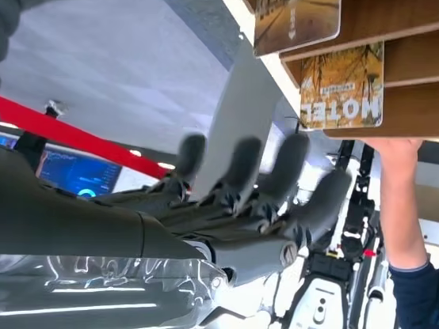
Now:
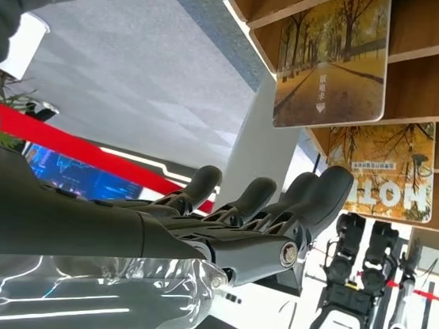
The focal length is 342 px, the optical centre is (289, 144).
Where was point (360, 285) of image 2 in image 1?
[341, 254]
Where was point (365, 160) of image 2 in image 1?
[331, 85]
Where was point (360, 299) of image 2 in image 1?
[340, 266]
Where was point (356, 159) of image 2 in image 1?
[323, 86]
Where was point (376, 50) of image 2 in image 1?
out of view
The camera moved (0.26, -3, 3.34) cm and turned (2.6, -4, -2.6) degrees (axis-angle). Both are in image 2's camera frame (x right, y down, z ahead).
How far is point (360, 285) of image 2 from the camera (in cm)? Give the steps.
Match in image 1: (341, 254)
Lens distortion: small
With the camera's turn undone = (341, 254) rotated by (-2.6, 4, 2.6) degrees = (361, 276)
Disparity in y = 276 − 285 = -9 px, too small to triangulate
Estimated depth ≈ 154.4 cm
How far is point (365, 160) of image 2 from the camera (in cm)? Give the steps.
Match in image 1: (331, 85)
Lens distortion: small
With the camera's turn undone = (331, 85) rotated by (-2.6, 4, 2.6) degrees = (357, 103)
Disparity in y = 103 − 160 = -57 px
Pixels from centre = 103 − 144 = -41 px
Depth = (focal length × move down − pixels from centre × move ahead) / disparity = (342 × (-3) − (-41) × 3.34) / (-57) = (-1026 − (-136.94)) / (-57) = -889.06 / (-57) = 15.6 cm
